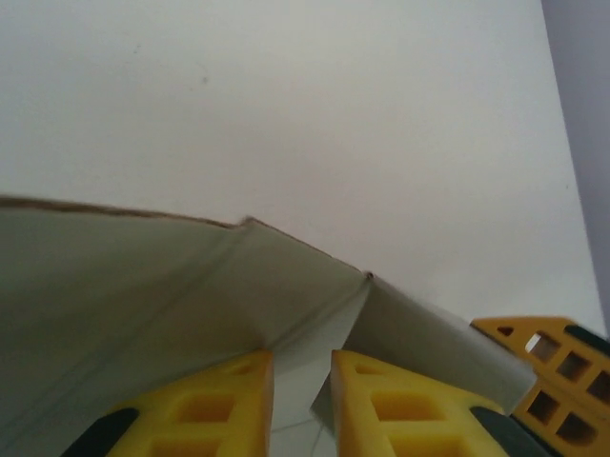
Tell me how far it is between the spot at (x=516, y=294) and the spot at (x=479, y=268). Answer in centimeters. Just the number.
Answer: 7.0
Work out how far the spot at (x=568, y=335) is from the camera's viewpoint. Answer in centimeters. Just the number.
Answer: 13.5
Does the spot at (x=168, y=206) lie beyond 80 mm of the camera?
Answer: yes
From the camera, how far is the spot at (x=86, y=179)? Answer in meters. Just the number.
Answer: 0.179
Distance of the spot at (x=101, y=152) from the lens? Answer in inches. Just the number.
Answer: 7.3
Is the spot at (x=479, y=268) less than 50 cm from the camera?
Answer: yes
